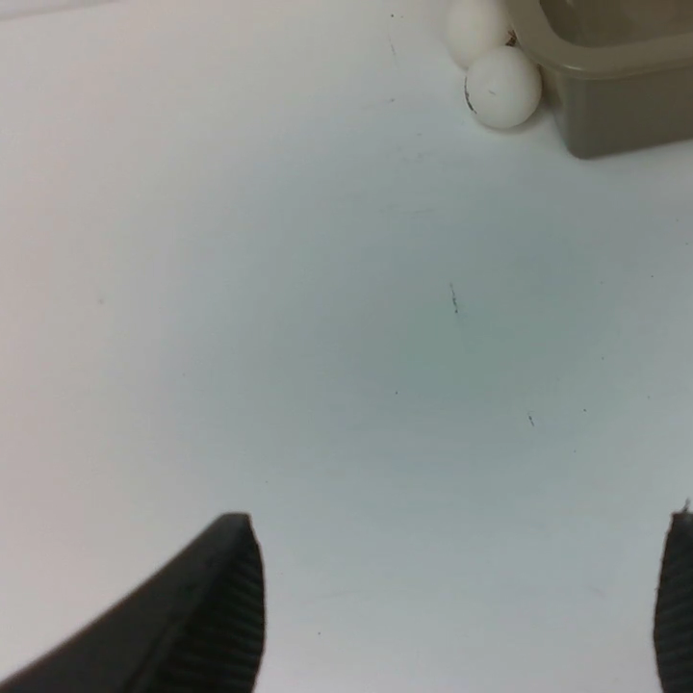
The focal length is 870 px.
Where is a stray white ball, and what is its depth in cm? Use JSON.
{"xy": [503, 75], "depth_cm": 42.7}
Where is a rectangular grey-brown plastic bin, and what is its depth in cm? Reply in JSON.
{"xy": [666, 70], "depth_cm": 37.2}
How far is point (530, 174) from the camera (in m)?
0.441
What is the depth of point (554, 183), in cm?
43.9
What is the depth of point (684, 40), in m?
0.359
